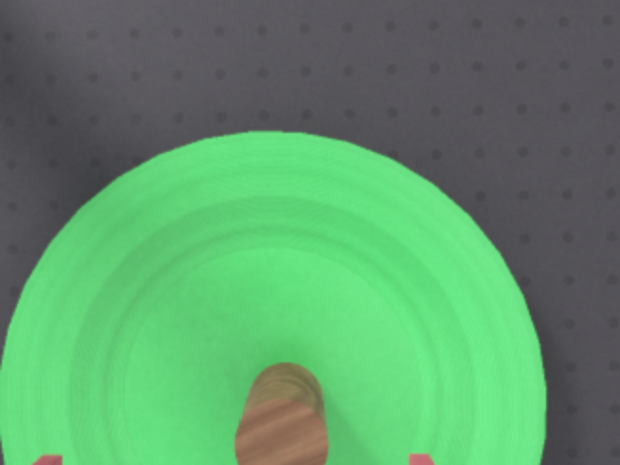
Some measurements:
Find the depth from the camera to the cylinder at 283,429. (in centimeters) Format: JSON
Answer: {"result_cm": 21.0}
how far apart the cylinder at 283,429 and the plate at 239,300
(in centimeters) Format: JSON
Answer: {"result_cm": 7.0}
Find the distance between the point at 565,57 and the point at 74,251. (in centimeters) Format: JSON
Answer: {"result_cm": 22.8}
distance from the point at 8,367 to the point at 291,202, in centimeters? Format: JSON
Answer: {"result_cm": 13.7}
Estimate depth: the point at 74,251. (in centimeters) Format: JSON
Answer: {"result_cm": 25.0}
